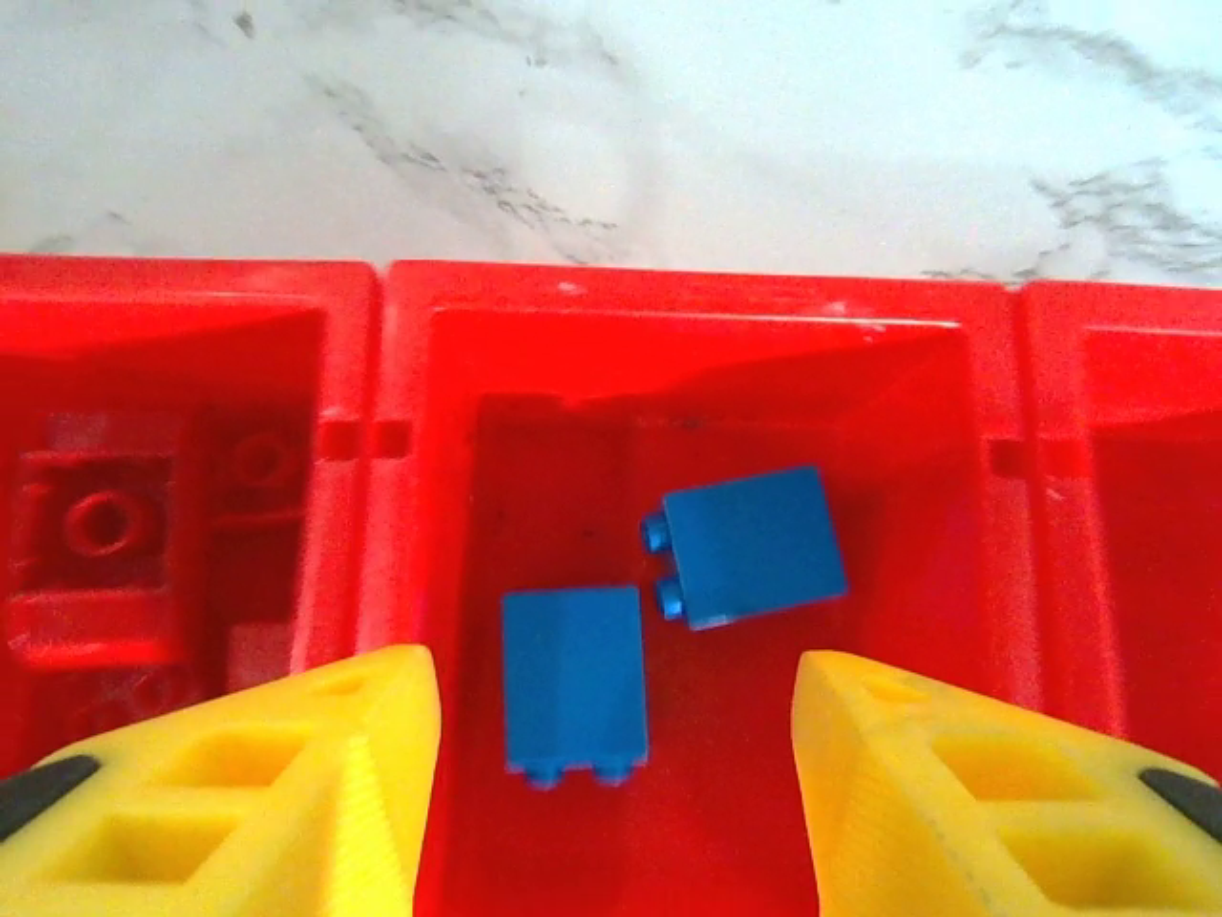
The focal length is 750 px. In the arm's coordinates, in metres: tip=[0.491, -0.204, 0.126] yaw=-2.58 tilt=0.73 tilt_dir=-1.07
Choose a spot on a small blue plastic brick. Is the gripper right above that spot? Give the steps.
Small blue plastic brick: pixel (569, 640)
Spot straight below the gripper: (598, 655)
Gap right in the image ≈ -0.006 m
Gap up in the image ≈ 0.003 m
Image right, in the arm's axes = (cos(yaw), sin(yaw)) = (cos(-2.58), sin(-2.58)) = (-0.846, -0.533)
Image up, in the arm's axes = (-sin(yaw), cos(yaw)) = (0.533, -0.846)
Move = gap right × image right + gap up × image up = -0.006 × (-0.846, -0.533) + 0.003 × (0.533, -0.846) = (0.007, 0.001) m
Goal = tip + move = (0.491, -0.204) + (0.007, 0.001) = (0.498, -0.203) m
Distance to move = √(0.007² + 0.001²) = 0.007 m
Lined up (within 0.02 m)? 0.007 < 0.02, so yes
